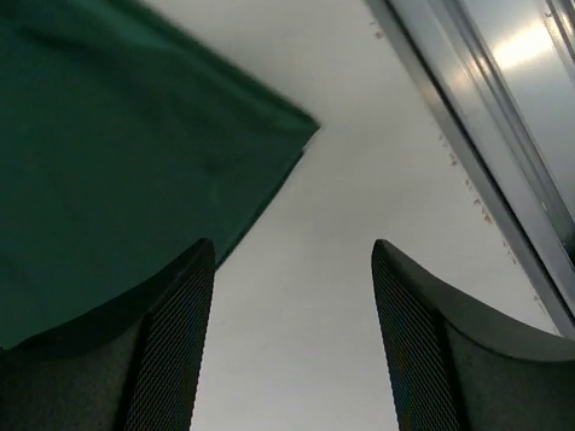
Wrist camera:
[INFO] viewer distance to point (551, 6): 5.9 inches.
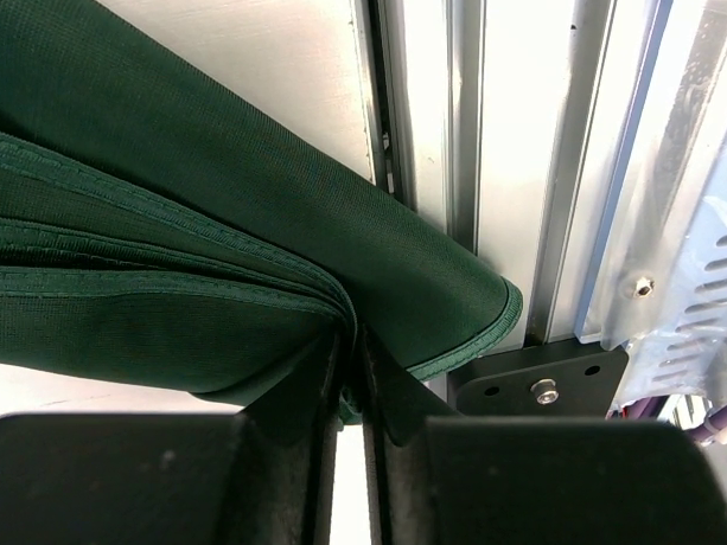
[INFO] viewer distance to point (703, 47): 4.3 inches.
